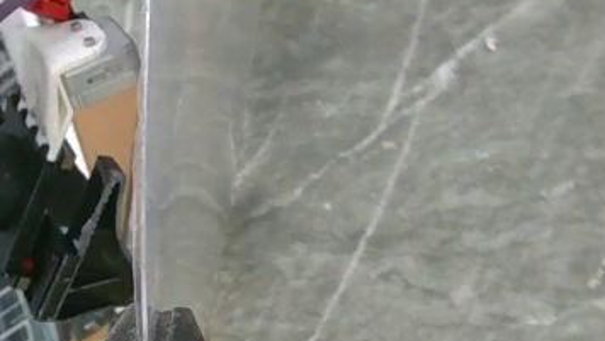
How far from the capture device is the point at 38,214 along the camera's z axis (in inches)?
15.12

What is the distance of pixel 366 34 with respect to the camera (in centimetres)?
52.0

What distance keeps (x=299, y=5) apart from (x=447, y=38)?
0.116 m

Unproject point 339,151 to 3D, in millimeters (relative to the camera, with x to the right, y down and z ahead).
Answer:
(22, -12, 498)

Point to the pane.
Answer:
(150,78)

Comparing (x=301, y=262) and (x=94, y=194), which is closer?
(x=94, y=194)

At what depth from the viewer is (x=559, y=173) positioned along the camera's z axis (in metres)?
0.435

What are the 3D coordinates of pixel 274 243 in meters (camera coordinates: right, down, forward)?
(-0.020, 0.049, 0.497)

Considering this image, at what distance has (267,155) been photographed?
0.522 meters

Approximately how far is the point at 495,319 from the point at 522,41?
168 mm

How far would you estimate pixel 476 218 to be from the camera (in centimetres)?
44.6

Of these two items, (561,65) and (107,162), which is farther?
(561,65)

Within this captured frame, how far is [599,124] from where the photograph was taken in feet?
1.430

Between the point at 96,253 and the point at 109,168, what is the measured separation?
5.2 centimetres

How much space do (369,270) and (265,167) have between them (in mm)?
109

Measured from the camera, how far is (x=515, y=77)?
465 millimetres

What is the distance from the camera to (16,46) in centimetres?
38.5

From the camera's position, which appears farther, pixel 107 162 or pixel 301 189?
pixel 301 189
